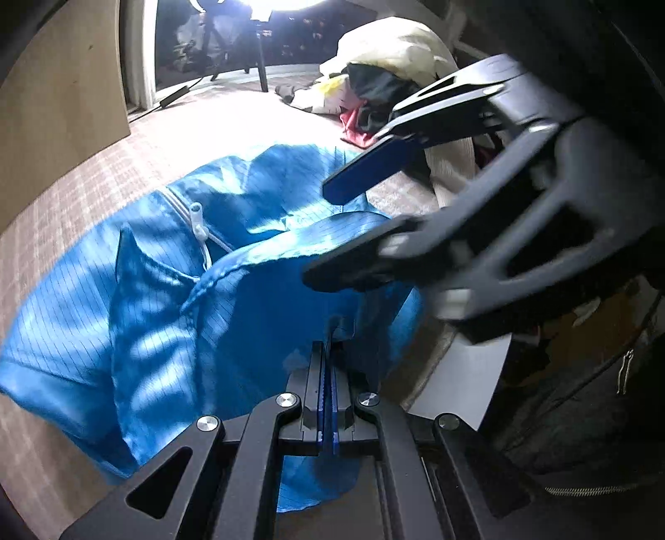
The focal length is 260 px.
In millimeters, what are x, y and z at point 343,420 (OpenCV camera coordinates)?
(4, 44, 72)

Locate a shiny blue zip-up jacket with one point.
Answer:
(158, 299)

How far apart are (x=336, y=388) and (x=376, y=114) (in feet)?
1.236

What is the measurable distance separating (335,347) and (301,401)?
0.121 feet

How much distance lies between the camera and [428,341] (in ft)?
0.631

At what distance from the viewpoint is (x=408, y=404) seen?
0.537 ft

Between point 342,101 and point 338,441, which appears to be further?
point 342,101

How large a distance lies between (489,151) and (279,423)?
42.4cm

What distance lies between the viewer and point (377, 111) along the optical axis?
318mm

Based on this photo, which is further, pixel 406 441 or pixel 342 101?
pixel 342 101

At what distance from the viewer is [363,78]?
0.986 ft

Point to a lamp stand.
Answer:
(260, 62)

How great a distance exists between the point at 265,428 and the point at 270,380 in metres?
0.066

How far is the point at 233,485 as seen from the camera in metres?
0.041

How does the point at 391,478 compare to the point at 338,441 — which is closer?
the point at 391,478

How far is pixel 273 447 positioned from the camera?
56mm

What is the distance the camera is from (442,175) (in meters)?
0.297

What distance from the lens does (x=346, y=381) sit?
9.0 cm

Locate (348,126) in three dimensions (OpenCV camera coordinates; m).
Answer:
(0.029, -0.238, 0.345)
